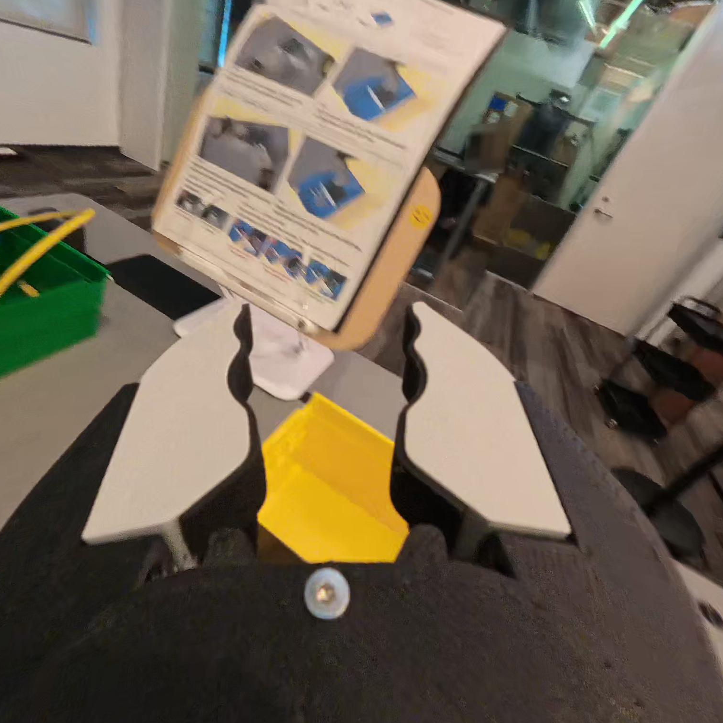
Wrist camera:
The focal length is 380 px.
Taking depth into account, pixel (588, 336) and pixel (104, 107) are 4.44m apart.
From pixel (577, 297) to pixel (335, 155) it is 3.97m.
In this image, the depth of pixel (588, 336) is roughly 3.46m.
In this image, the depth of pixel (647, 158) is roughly 3.12m.
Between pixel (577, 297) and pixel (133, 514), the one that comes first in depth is pixel (133, 514).
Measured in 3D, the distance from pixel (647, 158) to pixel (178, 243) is 3.95m.
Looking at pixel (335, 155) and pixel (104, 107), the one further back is pixel (104, 107).
